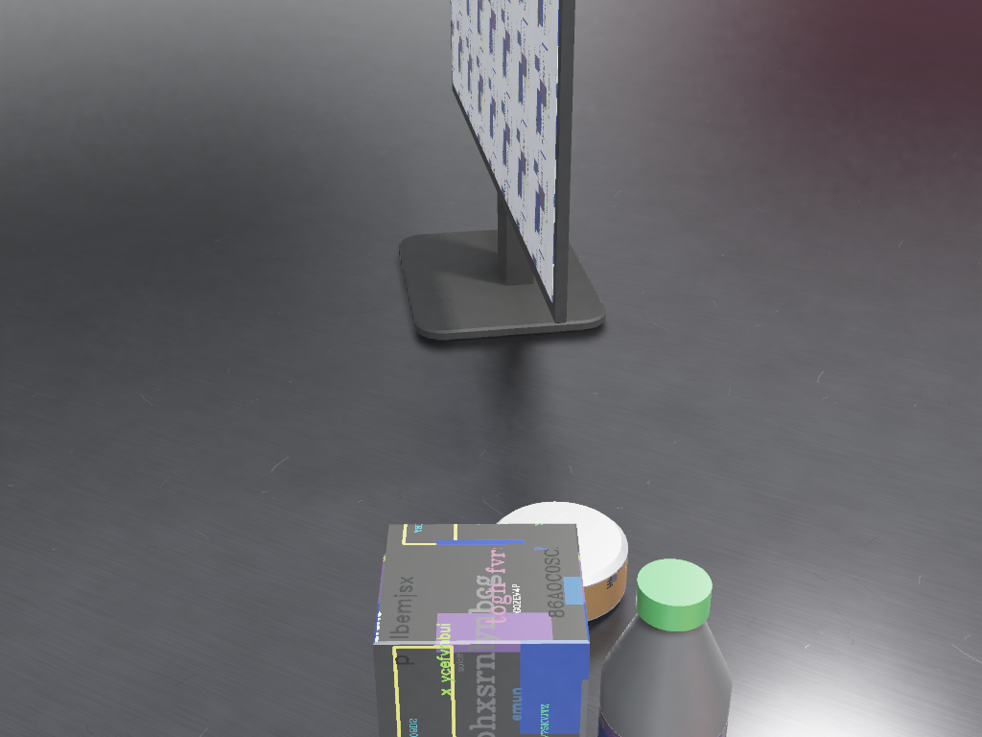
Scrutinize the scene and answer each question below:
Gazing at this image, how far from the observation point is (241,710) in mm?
649

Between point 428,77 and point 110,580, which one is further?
point 428,77

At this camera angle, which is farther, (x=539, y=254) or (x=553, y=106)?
(x=539, y=254)

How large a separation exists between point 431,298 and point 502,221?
0.322 feet

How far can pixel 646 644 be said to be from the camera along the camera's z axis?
486mm

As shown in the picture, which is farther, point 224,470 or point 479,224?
point 479,224

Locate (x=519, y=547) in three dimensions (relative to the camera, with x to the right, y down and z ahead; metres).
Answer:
(0.011, 0.067, 0.448)

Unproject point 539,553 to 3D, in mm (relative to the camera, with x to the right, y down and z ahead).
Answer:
(18, 68, 445)

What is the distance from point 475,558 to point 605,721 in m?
0.117

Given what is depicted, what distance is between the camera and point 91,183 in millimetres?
1374

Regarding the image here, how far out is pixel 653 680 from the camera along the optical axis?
0.485 metres

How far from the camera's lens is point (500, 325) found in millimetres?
1030

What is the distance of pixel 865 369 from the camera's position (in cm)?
97.9

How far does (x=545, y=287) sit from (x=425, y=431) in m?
0.145

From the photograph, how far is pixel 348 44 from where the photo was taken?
76.35 inches

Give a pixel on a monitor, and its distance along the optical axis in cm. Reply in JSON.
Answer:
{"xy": [527, 176], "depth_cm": 88.6}

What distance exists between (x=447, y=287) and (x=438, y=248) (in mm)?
92

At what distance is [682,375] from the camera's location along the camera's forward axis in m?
0.972
